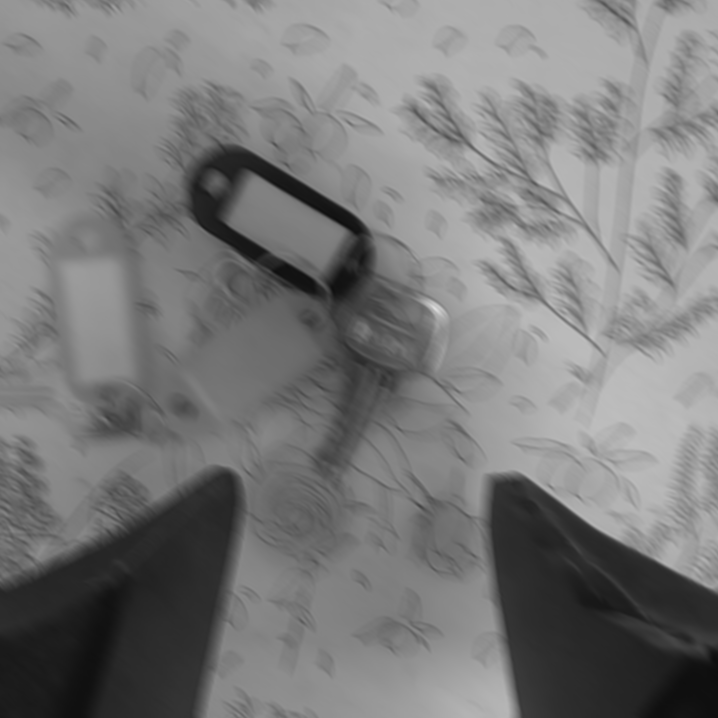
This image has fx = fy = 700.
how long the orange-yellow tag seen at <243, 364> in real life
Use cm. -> 4.4
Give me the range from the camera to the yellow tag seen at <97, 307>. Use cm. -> 17.2
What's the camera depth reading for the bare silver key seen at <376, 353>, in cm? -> 17.0
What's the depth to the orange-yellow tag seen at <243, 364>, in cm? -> 16.8
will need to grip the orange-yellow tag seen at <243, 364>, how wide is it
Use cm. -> 2.2
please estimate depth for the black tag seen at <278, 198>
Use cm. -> 16.6
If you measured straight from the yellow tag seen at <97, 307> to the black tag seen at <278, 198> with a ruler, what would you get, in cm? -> 5.3
